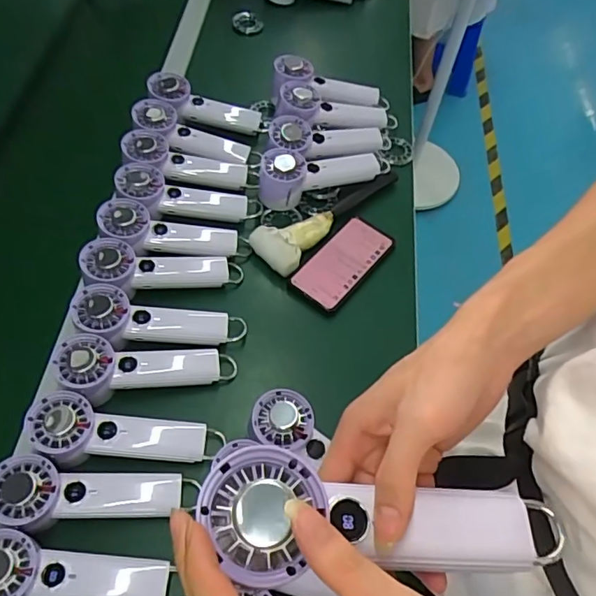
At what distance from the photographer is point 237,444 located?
50.4 centimetres

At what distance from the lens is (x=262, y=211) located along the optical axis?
28.84 inches

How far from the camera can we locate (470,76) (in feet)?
7.942

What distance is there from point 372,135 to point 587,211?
53.6 centimetres

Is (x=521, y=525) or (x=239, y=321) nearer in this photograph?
(x=521, y=525)

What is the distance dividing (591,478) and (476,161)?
207.0 cm

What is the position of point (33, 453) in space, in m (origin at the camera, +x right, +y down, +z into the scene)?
(-0.251, 0.148, 0.485)

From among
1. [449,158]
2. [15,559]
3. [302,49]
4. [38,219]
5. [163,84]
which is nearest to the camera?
[15,559]

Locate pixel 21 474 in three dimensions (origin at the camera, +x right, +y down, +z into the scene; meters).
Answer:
(-0.256, 0.163, 0.473)

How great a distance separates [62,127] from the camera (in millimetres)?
1233

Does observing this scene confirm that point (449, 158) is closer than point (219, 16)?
No

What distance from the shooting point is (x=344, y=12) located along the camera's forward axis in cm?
110.6

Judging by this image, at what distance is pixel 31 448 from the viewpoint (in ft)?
1.593

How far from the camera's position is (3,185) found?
124.9 centimetres

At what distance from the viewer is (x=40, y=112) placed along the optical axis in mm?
1190

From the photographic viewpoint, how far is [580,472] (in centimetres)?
26.1

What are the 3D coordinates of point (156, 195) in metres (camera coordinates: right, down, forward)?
(-0.186, -0.134, 0.682)

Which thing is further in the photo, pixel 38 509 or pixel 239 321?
pixel 239 321

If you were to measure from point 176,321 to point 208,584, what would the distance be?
427mm

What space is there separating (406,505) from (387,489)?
1.1cm

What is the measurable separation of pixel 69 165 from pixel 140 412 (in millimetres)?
956

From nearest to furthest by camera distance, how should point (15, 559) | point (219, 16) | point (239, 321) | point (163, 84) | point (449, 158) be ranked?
point (15, 559) < point (239, 321) < point (163, 84) < point (219, 16) < point (449, 158)

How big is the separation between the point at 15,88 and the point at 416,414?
47.71 inches
